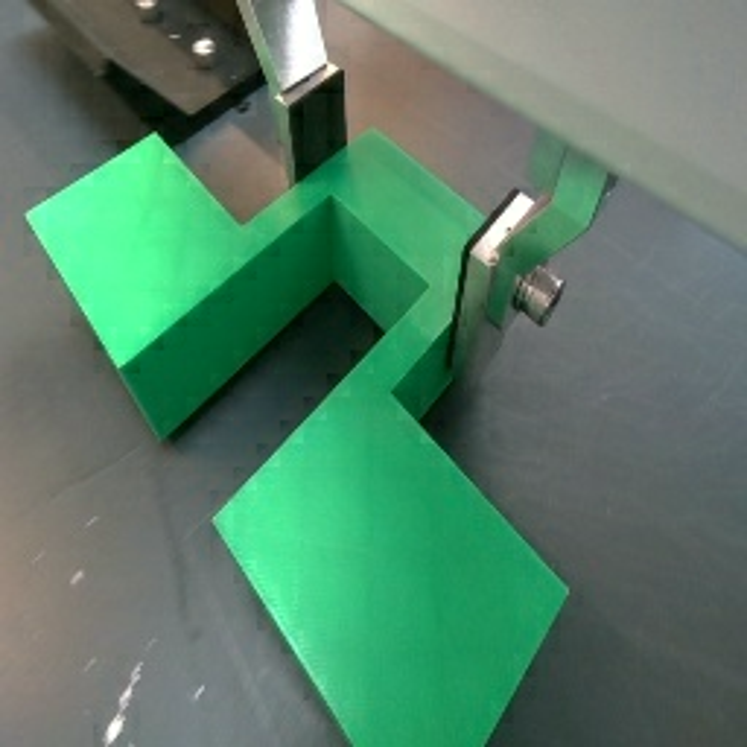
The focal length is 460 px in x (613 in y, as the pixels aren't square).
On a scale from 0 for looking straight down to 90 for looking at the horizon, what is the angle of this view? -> Around 34 deg.
